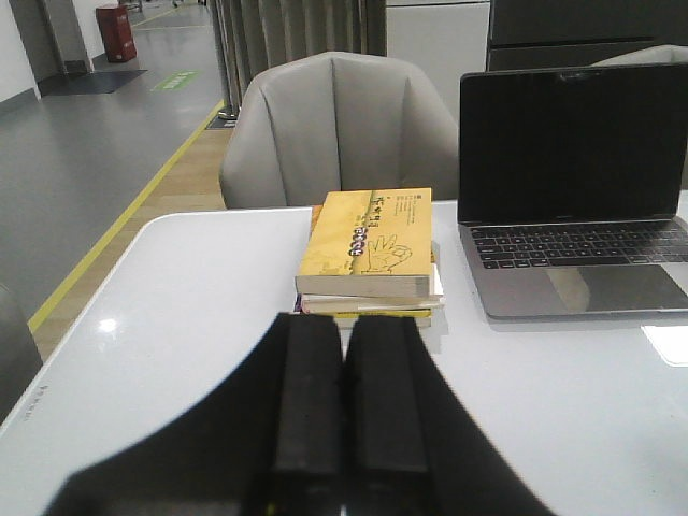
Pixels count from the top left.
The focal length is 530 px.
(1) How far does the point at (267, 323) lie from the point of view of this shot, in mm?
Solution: 601mm
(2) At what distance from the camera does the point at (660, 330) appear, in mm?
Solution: 551mm
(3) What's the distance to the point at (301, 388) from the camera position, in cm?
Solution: 9cm
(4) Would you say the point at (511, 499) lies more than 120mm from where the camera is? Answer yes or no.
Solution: no
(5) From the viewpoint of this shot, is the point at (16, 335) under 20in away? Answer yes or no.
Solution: no
